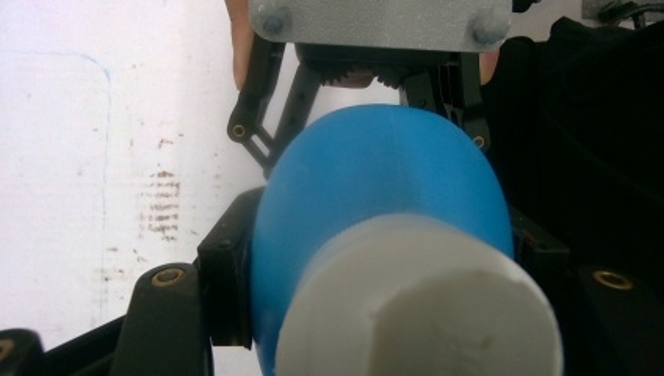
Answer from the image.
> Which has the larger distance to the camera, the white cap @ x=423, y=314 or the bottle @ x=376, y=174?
The bottle.
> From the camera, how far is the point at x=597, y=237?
0.317 metres.
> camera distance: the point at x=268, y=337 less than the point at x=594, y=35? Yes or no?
Yes.
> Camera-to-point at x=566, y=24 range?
0.441 metres.
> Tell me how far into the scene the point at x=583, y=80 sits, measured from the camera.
0.348 metres.
